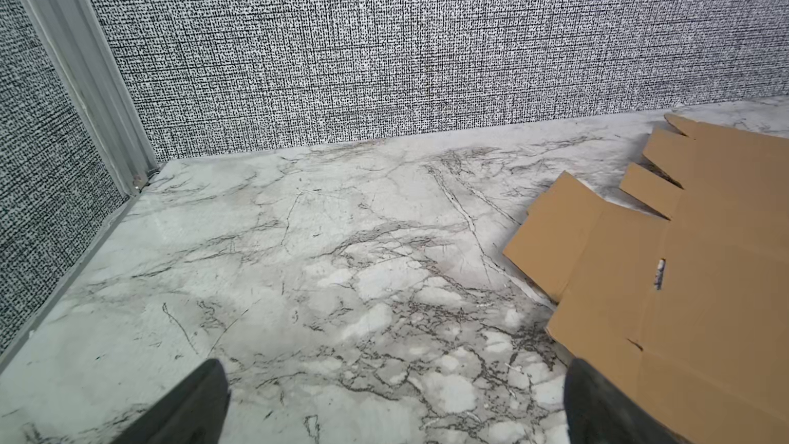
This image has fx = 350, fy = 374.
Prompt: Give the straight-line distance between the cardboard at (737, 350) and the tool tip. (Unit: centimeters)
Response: 25

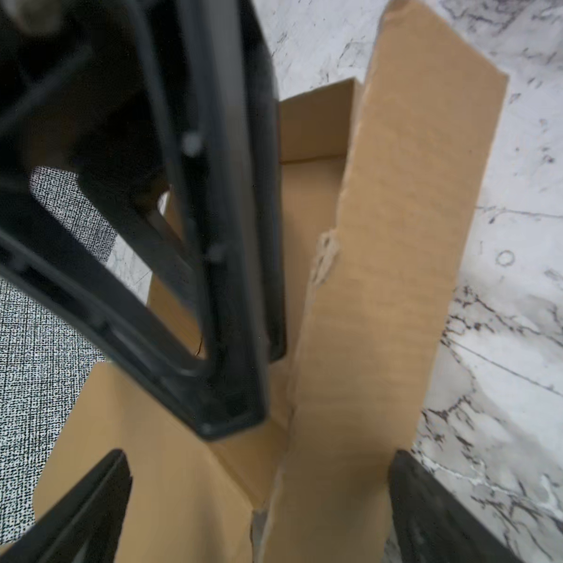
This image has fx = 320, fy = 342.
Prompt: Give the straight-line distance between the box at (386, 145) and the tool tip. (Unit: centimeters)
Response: 9

